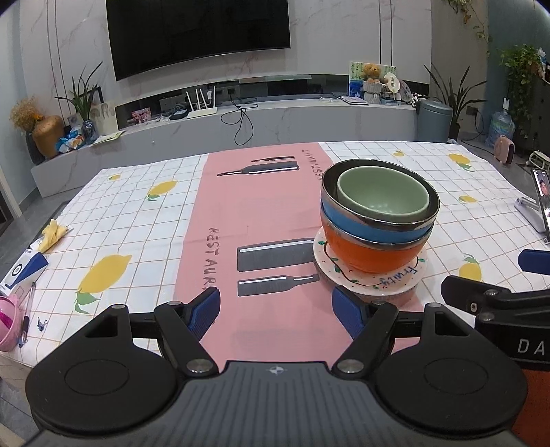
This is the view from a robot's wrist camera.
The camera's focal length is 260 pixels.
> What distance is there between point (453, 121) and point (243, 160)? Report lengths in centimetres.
Looks like 189.7 centimetres.
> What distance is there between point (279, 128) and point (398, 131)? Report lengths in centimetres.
Looks like 84.7 centimetres.
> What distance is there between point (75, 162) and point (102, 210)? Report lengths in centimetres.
Looks like 156.7 centimetres.
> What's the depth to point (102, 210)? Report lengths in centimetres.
Looks like 46.9 centimetres.
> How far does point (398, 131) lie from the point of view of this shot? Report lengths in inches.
Looks like 62.0 inches.
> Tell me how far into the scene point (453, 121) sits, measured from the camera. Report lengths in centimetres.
I'd say 153.2 centimetres.
